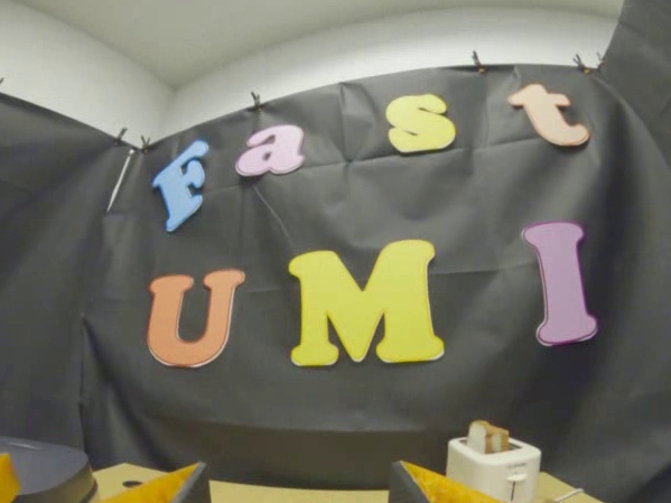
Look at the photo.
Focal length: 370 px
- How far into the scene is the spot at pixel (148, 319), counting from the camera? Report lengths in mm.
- 1041 mm.
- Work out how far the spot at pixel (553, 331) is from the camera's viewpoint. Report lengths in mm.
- 693 mm.
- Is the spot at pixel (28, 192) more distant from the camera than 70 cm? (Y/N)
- Y.
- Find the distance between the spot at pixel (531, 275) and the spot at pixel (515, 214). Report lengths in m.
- 0.18 m.
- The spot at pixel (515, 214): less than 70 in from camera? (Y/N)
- Y.
